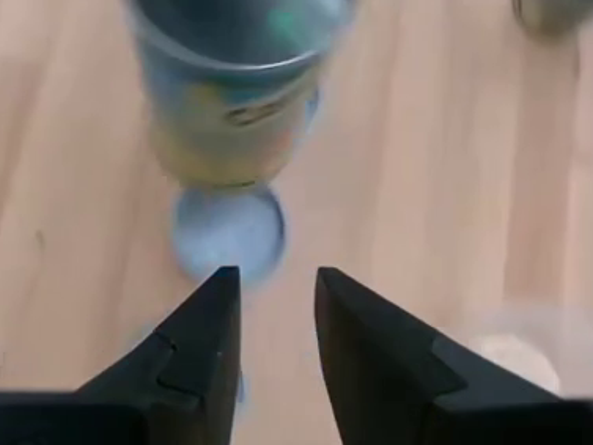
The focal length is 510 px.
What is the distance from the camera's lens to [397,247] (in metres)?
0.351

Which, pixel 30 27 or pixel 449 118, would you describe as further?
pixel 449 118

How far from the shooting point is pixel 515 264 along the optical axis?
1.379 feet

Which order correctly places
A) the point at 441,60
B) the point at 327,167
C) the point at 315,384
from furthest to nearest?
the point at 441,60 > the point at 327,167 > the point at 315,384

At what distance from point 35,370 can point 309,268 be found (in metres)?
0.195

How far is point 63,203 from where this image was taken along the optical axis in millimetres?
345

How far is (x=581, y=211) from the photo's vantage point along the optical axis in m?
0.442

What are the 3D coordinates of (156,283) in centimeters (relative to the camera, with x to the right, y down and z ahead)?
(-9.9, 4.3, 35.0)

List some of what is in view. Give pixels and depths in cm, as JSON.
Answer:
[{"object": "green-yellow label", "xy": [227, 118], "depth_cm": 14.7}]

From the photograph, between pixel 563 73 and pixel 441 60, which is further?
pixel 563 73

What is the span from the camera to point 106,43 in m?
0.369

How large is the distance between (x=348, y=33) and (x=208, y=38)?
0.257 meters

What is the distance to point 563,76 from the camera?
45.9cm

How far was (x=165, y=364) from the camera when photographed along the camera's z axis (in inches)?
2.47

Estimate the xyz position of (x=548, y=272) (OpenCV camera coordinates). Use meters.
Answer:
(0.195, 0.039, 0.426)

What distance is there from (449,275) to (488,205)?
67mm

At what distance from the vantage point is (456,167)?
422 mm

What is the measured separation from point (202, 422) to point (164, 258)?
0.304m
